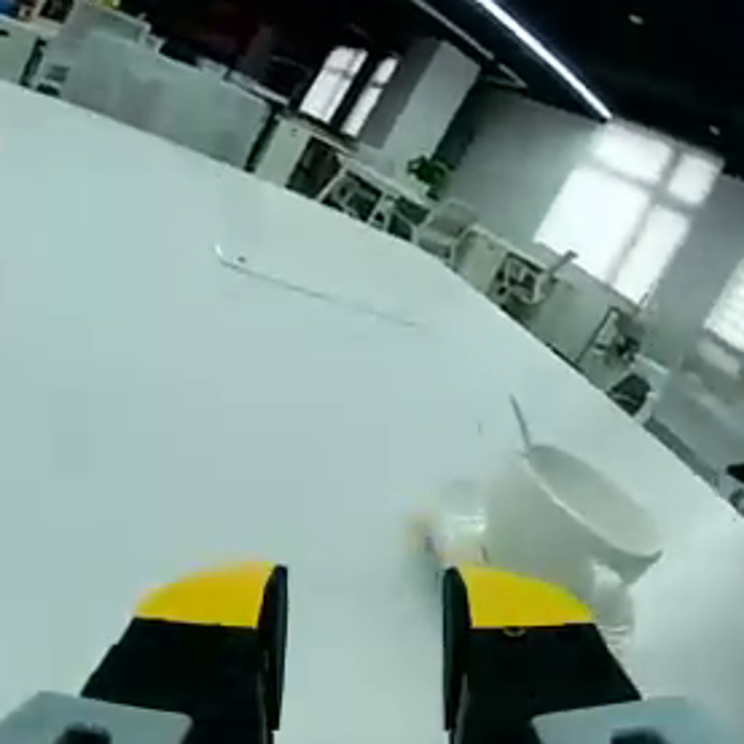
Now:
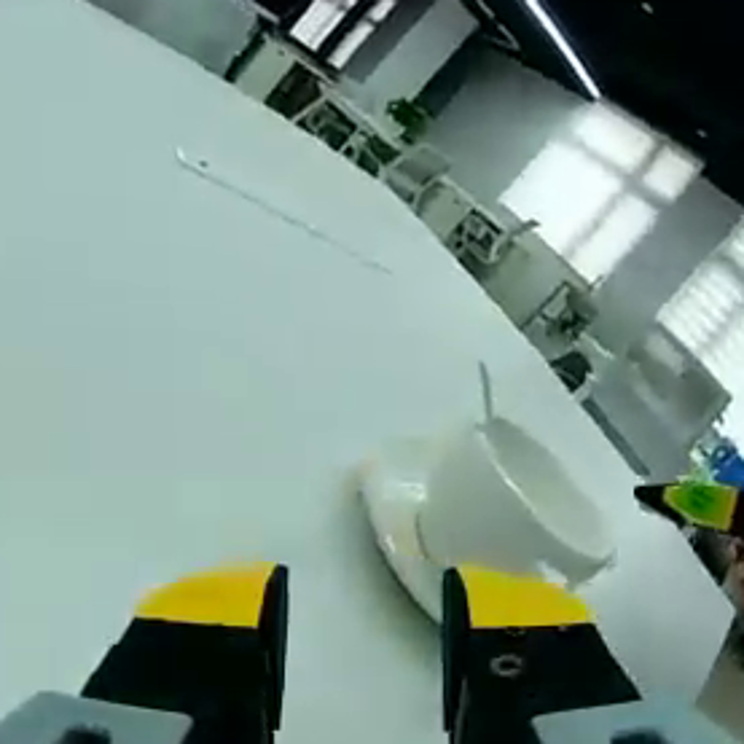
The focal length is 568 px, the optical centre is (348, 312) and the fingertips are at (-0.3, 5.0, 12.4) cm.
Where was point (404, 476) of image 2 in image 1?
[460, 512]
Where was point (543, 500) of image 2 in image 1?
[591, 510]
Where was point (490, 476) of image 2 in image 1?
[538, 497]
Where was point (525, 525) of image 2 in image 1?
[577, 534]
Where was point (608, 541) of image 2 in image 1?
[657, 538]
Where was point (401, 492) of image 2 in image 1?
[461, 527]
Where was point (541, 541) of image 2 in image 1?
[594, 546]
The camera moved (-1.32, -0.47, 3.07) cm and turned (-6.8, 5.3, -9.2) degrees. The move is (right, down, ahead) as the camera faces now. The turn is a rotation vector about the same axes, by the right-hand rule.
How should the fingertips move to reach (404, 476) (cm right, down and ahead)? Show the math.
Match in image 1: (460, 512)
Lens distortion: too large to triangulate
Depth by eye ≈ 29.7 cm
Right of the camera ≈ 3.0 cm
Down from the camera ≈ 8.8 cm
Offset = (right, down, depth) - fingertips = (3.0, 8.8, 29.7) - (-0.3, 5.0, 12.4) = (3.3, 3.8, 17.3) cm
Between the fingers? no
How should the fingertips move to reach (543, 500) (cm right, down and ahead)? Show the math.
Match in image 1: (591, 510)
Lens distortion: too large to triangulate
Depth by eye ≈ 27.3 cm
Right of the camera ≈ 10.2 cm
Down from the camera ≈ 9.8 cm
Offset = (right, down, depth) - fingertips = (10.2, 9.8, 27.3) - (-0.3, 5.0, 12.4) = (10.5, 4.8, 14.9) cm
Between the fingers? no
